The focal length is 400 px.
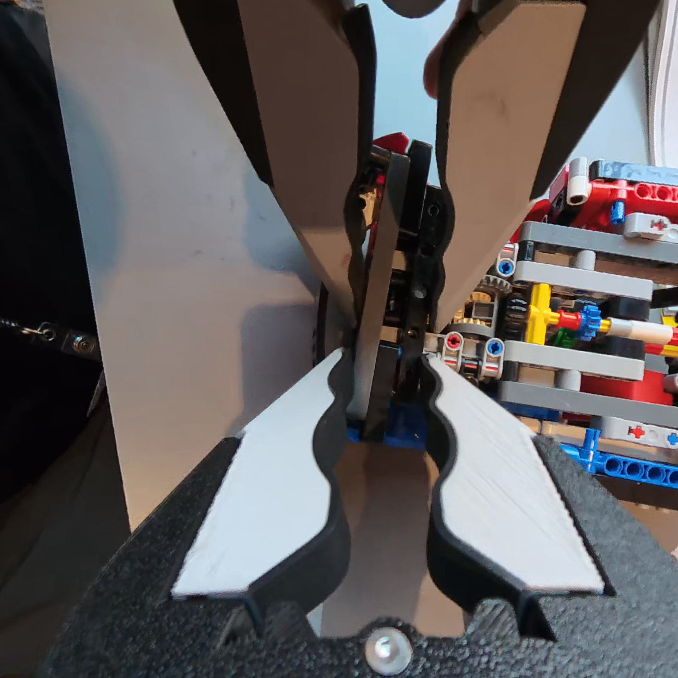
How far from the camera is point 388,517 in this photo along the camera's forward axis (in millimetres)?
191

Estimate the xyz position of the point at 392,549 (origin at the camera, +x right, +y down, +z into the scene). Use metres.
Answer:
(0.028, 0.107, 0.188)

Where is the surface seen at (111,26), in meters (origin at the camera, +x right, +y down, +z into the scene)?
(-0.106, -0.148, 0.235)

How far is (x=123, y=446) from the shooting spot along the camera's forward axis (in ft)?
0.644

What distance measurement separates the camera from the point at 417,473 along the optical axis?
195 mm

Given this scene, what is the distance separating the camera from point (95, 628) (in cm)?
5.7

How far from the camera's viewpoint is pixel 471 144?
0.102 m

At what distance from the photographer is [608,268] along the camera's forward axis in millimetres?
153

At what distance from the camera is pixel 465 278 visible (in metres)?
0.129

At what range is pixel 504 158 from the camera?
10.3cm

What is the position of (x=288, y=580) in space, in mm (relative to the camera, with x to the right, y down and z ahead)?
(-8, 39, 62)

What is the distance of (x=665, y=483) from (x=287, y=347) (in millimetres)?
171

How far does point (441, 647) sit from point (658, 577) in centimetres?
3.9

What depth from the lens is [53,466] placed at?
0.278m
